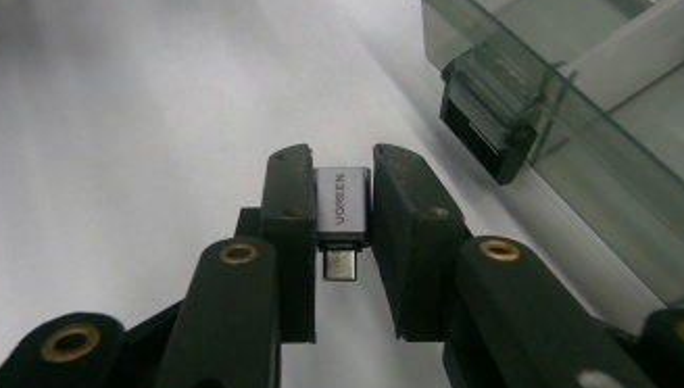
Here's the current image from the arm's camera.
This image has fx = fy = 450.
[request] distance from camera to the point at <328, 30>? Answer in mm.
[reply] 159
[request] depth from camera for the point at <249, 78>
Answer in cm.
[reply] 15.8
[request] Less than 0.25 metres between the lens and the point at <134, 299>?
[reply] Yes
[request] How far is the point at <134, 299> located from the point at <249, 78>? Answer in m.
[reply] 0.083
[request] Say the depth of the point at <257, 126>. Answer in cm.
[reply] 15.0
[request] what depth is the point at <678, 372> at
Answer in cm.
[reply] 5.2
